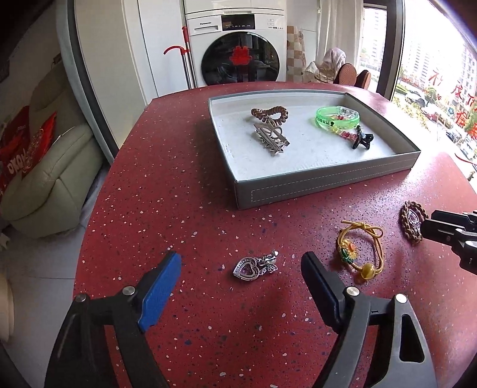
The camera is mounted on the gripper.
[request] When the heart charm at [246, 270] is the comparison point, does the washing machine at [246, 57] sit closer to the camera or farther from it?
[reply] Farther
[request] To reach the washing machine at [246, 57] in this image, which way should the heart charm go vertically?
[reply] Up
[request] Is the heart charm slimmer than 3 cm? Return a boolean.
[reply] True
